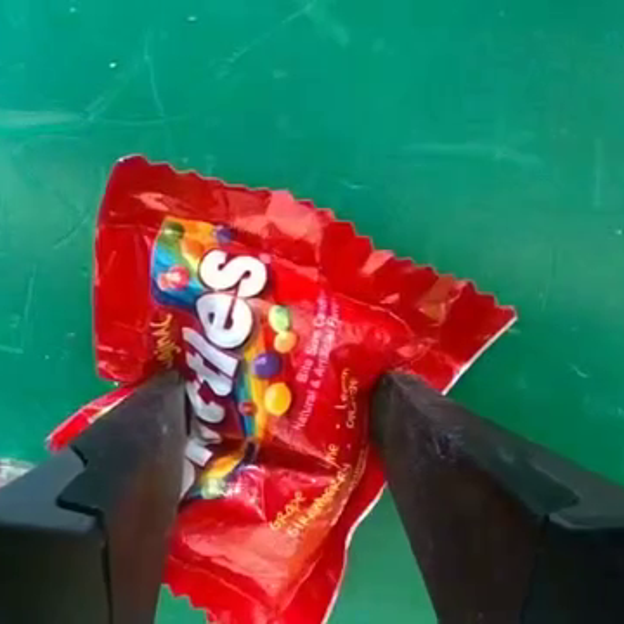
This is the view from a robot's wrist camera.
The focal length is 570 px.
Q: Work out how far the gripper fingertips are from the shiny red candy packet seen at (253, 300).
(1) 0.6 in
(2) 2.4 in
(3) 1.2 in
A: 3
